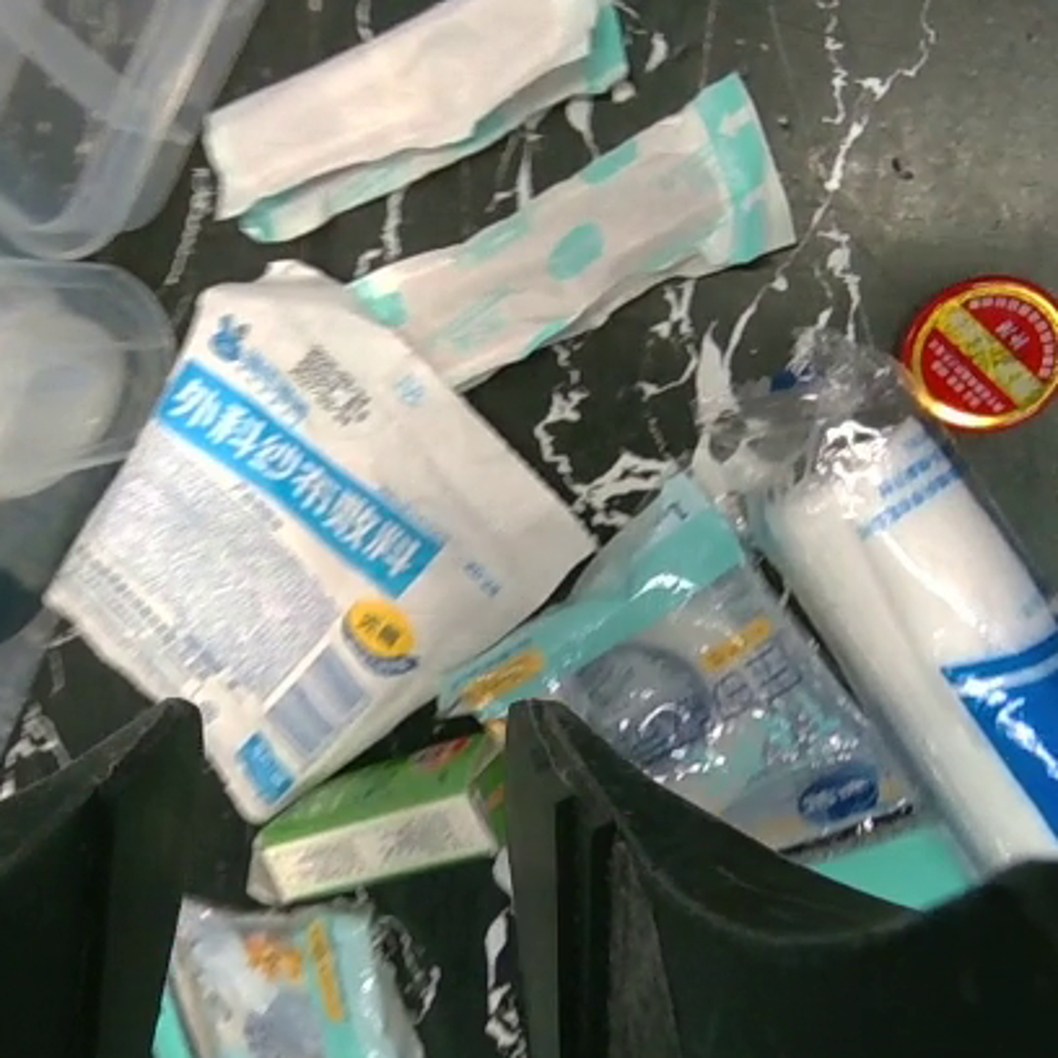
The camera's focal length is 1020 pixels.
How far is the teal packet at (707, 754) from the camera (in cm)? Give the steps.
Physical size ≈ 6.5 cm
Opposite edges: (571, 600), (793, 850)
Apparent size = √((793 - 571)² + (850 - 600)²) = 334 px
Distance = focal length × physical size / apparent size = 1020 × 6.5 / 334 = 19.9 cm
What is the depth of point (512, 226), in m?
0.197
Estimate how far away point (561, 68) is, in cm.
18.6
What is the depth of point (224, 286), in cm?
21.8
